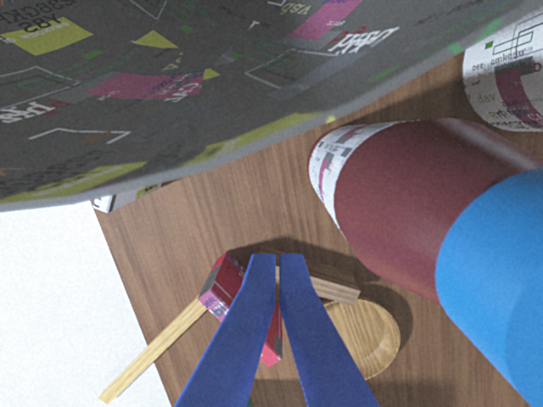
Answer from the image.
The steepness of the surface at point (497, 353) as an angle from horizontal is 90 deg.
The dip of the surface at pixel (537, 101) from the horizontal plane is 90 deg.
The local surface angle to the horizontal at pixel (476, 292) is 90 deg.
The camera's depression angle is 75 deg.
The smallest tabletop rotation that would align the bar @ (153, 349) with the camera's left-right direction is 47 deg.
